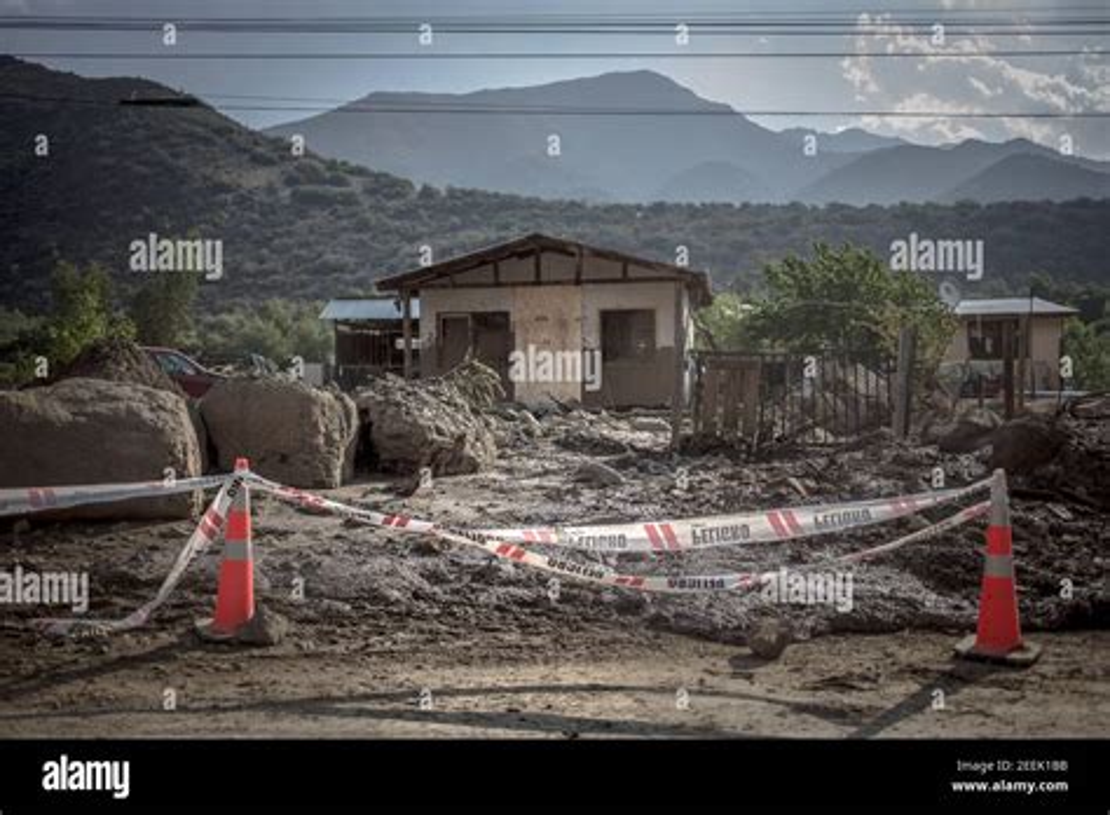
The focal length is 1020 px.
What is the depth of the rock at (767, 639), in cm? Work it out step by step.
Edges: (748, 640), (792, 640)
True size: about 25.2 cm
Size in pixels = 792 - 748 = 44 px
Distance = focal length * true size / size in pixels = 1020 * 25.2 / 44 = 584.2 cm
